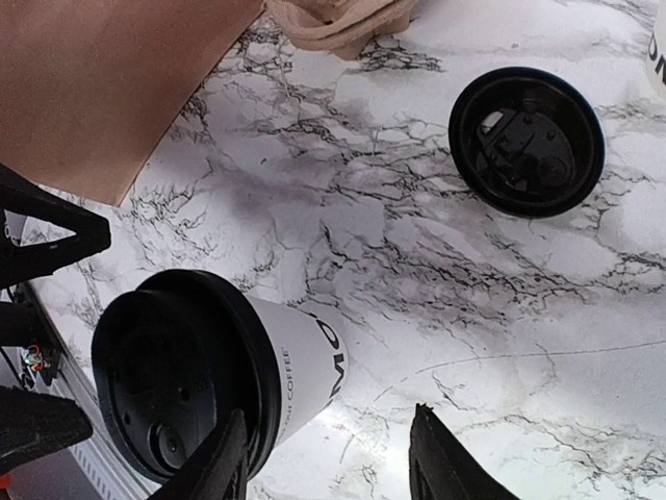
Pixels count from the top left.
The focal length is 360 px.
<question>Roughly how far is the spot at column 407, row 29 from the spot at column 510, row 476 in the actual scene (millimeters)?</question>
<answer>304 mm</answer>
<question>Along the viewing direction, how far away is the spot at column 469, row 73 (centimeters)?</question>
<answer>20.6 cm</answer>
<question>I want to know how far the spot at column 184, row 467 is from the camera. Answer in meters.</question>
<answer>0.063 m</answer>
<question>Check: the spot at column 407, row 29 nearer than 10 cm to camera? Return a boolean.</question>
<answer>false</answer>
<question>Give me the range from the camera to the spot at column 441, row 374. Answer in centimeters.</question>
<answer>18.3 cm</answer>
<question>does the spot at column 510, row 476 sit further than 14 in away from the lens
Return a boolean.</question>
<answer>false</answer>
